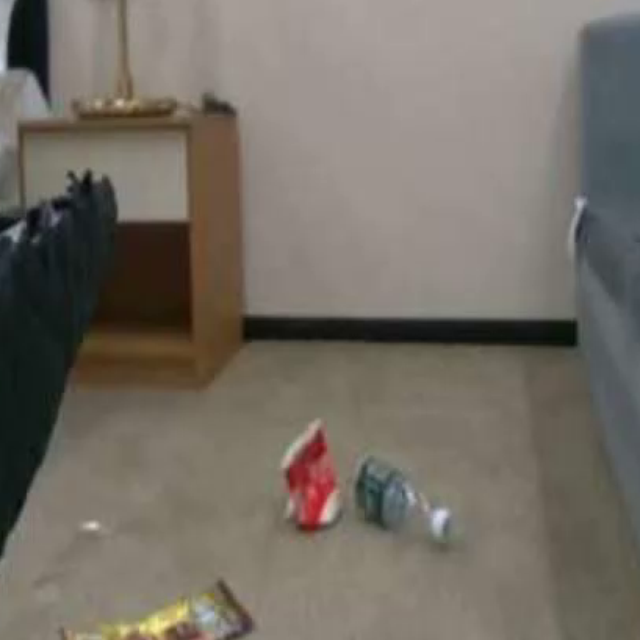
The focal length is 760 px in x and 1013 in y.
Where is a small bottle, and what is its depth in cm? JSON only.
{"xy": [388, 499], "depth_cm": 110.1}
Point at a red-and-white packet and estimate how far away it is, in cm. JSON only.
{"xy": [315, 504], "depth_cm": 113.3}
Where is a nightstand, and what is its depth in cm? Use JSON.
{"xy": [169, 324], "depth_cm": 178.4}
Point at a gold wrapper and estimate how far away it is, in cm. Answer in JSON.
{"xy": [190, 629], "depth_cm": 89.6}
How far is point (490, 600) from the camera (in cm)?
96.2
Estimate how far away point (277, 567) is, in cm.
103.7
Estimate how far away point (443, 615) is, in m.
0.94
